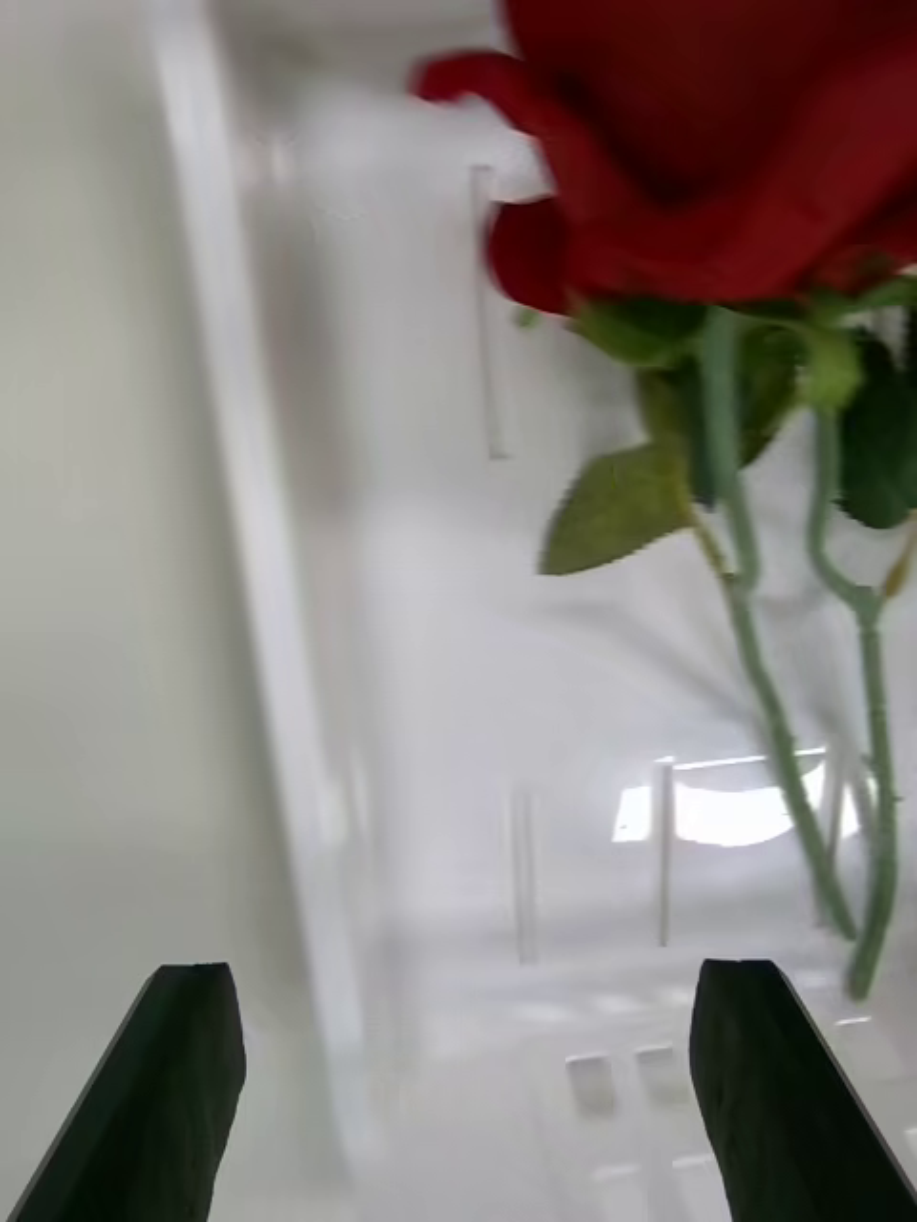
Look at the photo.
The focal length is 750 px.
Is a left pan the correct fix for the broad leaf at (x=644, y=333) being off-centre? No.
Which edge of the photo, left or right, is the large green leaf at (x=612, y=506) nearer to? Right.
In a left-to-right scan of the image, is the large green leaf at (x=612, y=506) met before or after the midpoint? After.
